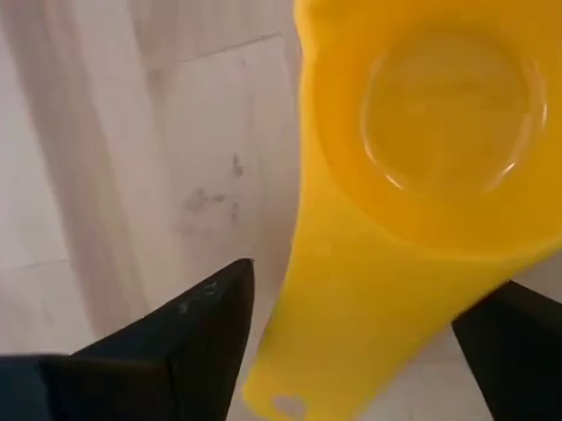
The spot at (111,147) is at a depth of 131 millimetres.
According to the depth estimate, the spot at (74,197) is 137 millimetres from the camera.
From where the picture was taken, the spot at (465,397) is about 115 millimetres away.
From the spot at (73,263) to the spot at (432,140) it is 127 millimetres.
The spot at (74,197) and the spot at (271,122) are 74 millimetres apart.
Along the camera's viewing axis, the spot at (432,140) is 95 millimetres out.
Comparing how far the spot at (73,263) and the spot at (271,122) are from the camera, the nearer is the spot at (271,122).
